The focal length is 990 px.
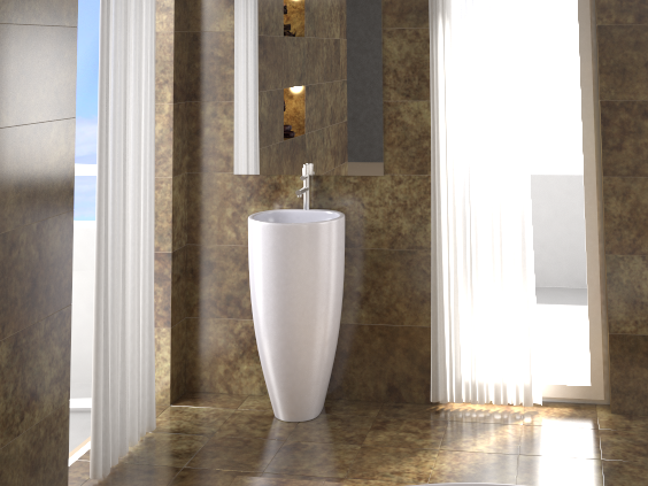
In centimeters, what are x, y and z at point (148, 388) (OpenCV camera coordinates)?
(-77, 61, 482)

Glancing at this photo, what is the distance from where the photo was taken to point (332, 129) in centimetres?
501

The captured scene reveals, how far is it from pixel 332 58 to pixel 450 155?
76cm

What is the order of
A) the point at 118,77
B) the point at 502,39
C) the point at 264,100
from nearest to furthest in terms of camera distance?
1. the point at 118,77
2. the point at 502,39
3. the point at 264,100

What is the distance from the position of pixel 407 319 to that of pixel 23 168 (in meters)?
2.14

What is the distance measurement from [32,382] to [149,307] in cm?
90

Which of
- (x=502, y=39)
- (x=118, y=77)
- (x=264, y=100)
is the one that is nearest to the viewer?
(x=118, y=77)

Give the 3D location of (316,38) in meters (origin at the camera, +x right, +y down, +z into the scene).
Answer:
(-0.04, -0.99, 4.94)

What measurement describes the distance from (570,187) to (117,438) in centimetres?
400

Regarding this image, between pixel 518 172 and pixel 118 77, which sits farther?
pixel 518 172

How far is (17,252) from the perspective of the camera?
3.72 m

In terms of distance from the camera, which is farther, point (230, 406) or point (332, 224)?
point (230, 406)

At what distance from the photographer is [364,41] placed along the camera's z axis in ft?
16.0

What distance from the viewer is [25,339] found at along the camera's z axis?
3842 millimetres

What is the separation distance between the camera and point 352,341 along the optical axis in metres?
5.19

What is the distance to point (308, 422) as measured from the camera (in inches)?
196

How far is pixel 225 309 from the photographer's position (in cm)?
531

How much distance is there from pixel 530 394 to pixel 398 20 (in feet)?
6.04

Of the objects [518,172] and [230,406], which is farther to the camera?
[230,406]

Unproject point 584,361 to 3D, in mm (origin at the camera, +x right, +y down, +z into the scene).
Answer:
(1428, 625, 5802)

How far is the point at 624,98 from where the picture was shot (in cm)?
466

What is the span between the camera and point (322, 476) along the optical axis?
4.39 m

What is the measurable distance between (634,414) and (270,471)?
171 cm
